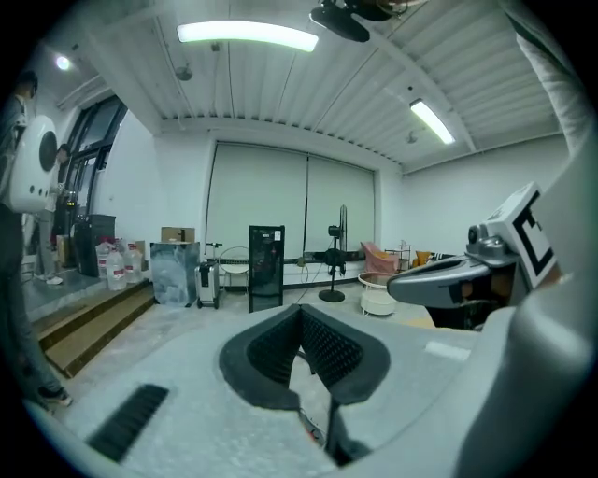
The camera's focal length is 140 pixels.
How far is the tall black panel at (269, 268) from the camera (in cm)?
159.4
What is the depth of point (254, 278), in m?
1.50
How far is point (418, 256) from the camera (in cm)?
255.4
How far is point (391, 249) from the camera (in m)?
3.17
